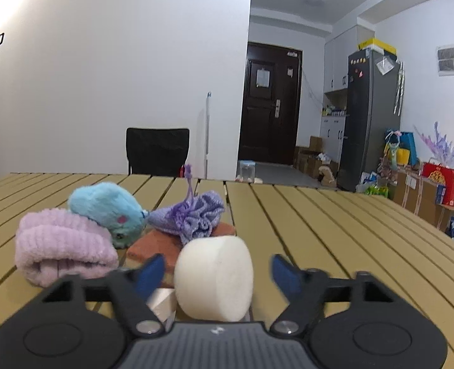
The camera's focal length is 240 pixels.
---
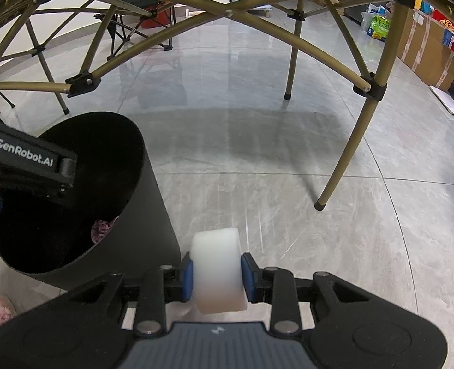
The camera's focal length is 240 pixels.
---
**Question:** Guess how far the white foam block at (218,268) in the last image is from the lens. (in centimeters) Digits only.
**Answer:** 12

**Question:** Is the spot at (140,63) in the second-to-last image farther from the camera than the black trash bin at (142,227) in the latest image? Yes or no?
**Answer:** Yes.

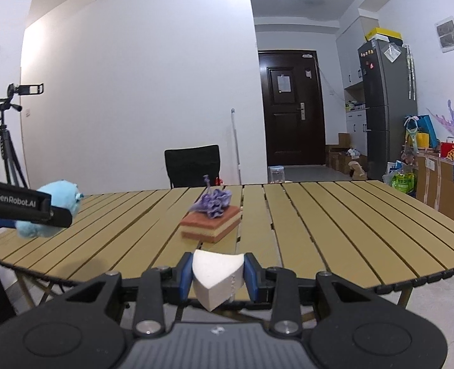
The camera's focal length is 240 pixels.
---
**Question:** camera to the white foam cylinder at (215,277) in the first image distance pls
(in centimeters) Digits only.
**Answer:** 13

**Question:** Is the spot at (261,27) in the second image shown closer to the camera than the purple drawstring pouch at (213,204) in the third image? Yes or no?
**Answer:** Yes.

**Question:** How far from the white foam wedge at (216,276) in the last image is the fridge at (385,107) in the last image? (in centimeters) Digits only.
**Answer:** 289

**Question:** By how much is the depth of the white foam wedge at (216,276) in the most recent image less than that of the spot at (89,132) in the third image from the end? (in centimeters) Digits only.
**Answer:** 151

